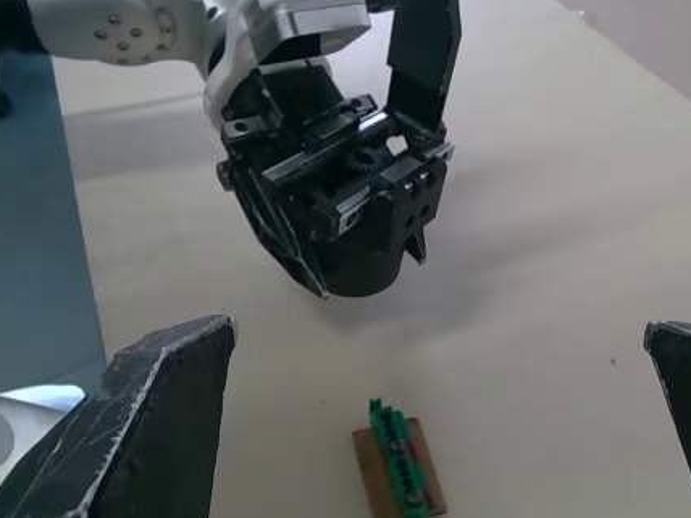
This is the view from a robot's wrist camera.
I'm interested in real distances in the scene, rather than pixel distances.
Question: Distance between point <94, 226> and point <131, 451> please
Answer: Close to 0.309 meters.

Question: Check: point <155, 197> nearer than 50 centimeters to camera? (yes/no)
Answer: Yes.

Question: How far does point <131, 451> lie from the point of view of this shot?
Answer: Estimated at 0.067 meters.

